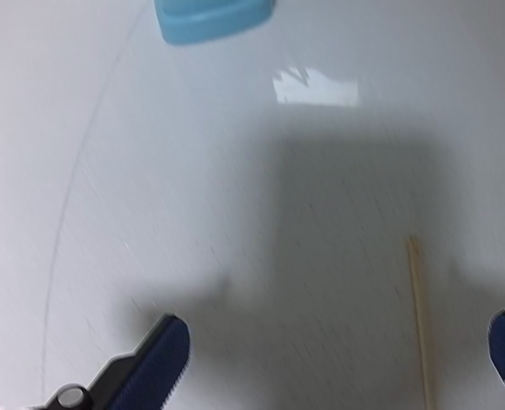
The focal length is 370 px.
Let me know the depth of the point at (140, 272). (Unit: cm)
The depth is 17.5 cm.
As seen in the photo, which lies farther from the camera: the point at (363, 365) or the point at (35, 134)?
The point at (35, 134), by depth.
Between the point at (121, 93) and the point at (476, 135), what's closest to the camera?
That would be the point at (476, 135).
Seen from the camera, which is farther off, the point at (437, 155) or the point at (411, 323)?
Looks like the point at (437, 155).
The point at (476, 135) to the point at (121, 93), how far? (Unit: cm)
About 21.5 cm apart.
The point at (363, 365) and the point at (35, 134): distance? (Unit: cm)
It's about 23.9 cm.
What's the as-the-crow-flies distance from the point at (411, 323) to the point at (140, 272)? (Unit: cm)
approx 12.9 cm
